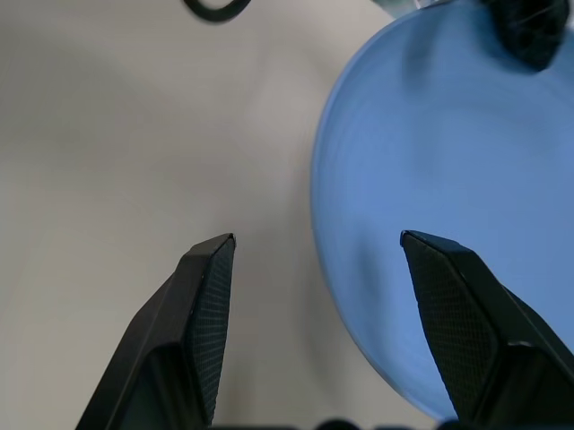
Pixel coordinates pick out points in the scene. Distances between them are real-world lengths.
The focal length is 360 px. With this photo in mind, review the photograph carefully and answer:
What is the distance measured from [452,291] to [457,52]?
0.414ft

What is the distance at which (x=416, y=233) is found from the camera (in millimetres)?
99

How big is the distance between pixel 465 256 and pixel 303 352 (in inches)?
3.55

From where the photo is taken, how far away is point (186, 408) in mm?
67

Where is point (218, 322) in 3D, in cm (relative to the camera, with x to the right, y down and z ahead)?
(-1.5, 2.4, 8.0)

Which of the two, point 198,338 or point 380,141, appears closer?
point 198,338

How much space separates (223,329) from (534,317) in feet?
0.211

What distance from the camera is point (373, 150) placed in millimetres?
141

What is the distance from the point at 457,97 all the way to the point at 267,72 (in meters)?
0.106

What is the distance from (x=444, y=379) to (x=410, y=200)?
80 millimetres

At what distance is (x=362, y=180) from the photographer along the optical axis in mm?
137

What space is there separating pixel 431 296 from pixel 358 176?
0.201ft

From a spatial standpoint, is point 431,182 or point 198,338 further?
point 431,182

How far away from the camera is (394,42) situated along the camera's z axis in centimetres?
13.9

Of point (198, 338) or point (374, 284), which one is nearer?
point (198, 338)

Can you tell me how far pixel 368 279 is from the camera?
126 millimetres

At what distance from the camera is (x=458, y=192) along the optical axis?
154mm

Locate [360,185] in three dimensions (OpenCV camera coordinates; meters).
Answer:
(0.029, -0.011, 0.136)

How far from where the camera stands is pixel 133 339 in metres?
0.064

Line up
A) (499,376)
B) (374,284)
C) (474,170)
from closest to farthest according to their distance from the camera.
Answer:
(499,376)
(374,284)
(474,170)

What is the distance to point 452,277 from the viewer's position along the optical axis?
2.96 inches

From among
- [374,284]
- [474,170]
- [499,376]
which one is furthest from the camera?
[474,170]

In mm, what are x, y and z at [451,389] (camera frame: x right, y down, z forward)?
(37, 38, 77)
